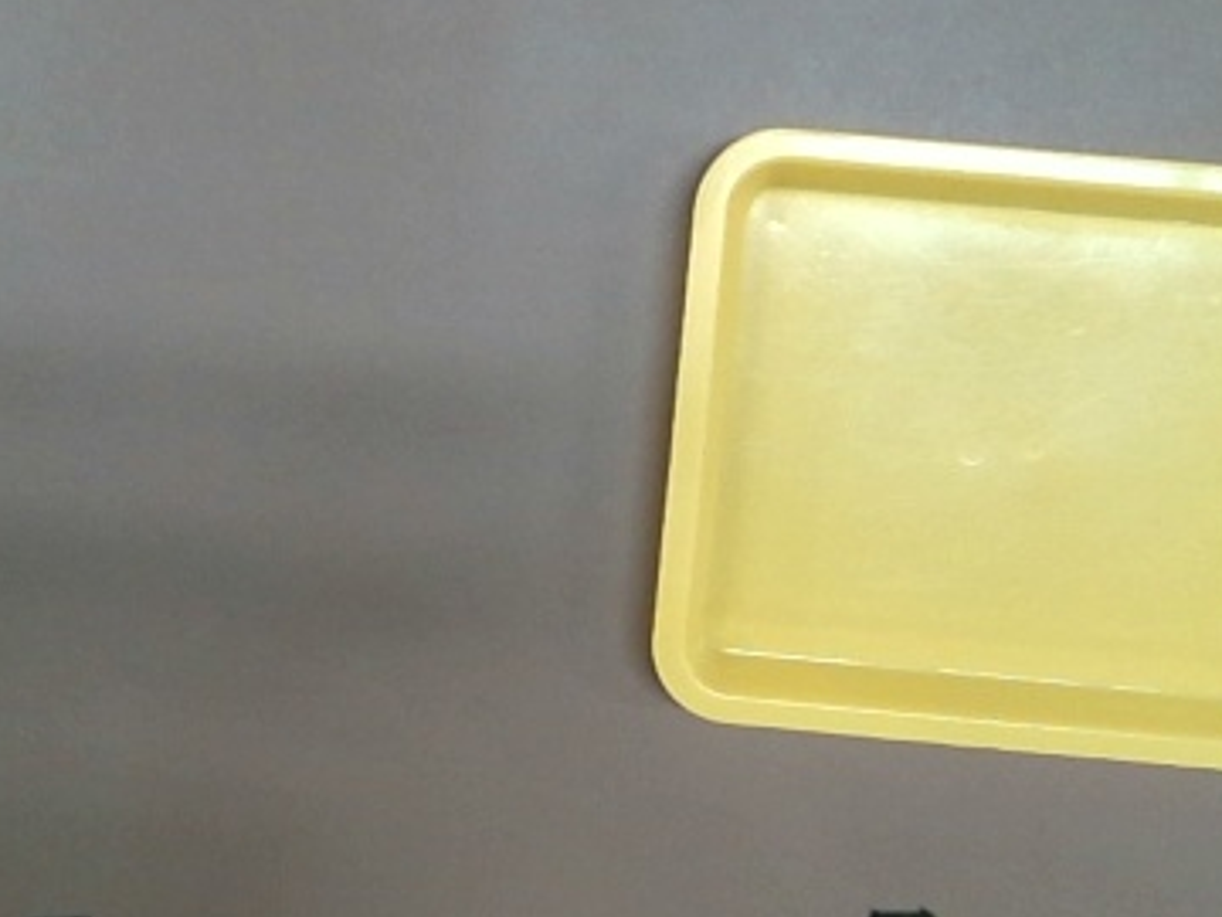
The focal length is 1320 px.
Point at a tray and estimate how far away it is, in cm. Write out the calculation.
Pixel: (1057, 463)
Edge pixels: (1040, 748), (1095, 157)
Apparent span = √((1095 − 1040)² + (748 − 157)²) = 594 px
Physical span ≈ 26.1 cm
Depth = focal length × physical span / apparent span = 1320 × 26.1 / 594 = 58.0 cm
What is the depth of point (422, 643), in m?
0.625
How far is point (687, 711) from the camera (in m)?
0.623
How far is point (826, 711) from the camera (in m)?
0.592
